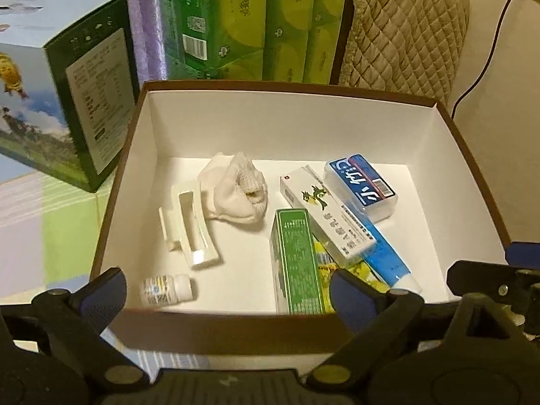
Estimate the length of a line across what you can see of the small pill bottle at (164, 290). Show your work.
Actual span ≈ 5.1 cm
Edge pixels: (140, 294), (191, 286)
Apparent span = √((191 − 140)² + (294 − 286)²) = 52 px
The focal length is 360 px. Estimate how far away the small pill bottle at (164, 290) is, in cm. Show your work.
Distance = focal length × actual span ÷ apparent span = 360 × 5.1 ÷ 52 = 35.3 cm
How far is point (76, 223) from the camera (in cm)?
41.4
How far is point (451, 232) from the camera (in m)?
0.368
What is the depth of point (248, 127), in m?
0.437
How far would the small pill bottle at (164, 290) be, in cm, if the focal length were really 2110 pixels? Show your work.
Distance = focal length × actual span ÷ apparent span = 2110 × 5.1 ÷ 52 = 206.9 cm
